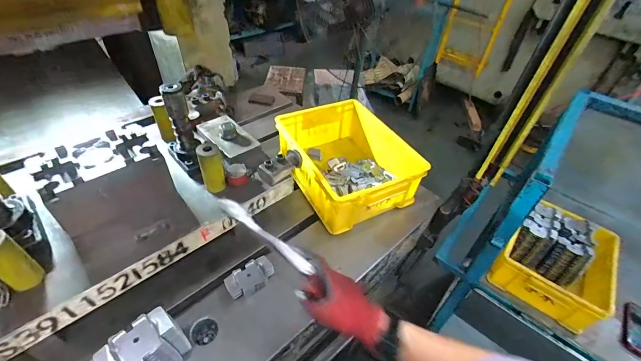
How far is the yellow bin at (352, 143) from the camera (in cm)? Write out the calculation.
Edges: (312, 208), (428, 161)
Physical span ≈ 32.8 cm
Span in pixels = sqrt((428 - 312)^2 + (208 - 161)^2) = 125 px
Focal length ≈ 310 px
Depth = focal length * physical span / span in pixels = 310 * 32.8 / 125 = 81.3 cm
